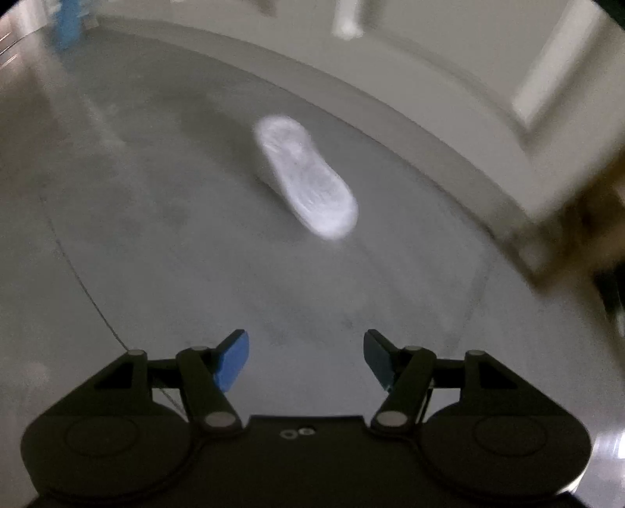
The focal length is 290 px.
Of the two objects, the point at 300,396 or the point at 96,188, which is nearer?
the point at 300,396

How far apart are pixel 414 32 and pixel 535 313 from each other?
40.1 centimetres

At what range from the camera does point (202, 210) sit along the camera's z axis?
314mm

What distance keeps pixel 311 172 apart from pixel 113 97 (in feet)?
1.462

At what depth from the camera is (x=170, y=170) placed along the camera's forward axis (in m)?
0.331

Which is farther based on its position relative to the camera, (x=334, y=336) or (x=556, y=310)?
(x=556, y=310)

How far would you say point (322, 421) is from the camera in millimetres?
61

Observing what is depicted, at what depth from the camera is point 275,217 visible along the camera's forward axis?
1.057 ft

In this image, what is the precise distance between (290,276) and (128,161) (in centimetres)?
28.5

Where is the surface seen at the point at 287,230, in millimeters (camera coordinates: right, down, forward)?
(-25, -40, 317)

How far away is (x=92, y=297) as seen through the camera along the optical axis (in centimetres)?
25.3

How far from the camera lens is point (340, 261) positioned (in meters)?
0.311

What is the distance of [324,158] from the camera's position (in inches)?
14.53

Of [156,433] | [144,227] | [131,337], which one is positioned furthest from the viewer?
[144,227]

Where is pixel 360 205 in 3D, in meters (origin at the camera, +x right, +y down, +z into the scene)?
(0.061, -0.075, 0.345)

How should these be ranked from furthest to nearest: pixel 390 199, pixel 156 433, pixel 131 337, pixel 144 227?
pixel 390 199 → pixel 144 227 → pixel 131 337 → pixel 156 433

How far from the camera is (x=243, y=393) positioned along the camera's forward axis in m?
0.244

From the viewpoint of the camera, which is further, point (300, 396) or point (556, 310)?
point (556, 310)

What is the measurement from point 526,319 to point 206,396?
0.416 metres

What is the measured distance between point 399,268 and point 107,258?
0.336 metres

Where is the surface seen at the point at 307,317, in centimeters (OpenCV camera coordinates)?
(-0.3, 5.0, 28.2)

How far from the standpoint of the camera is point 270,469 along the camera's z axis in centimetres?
4.6

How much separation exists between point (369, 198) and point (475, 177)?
15.1cm
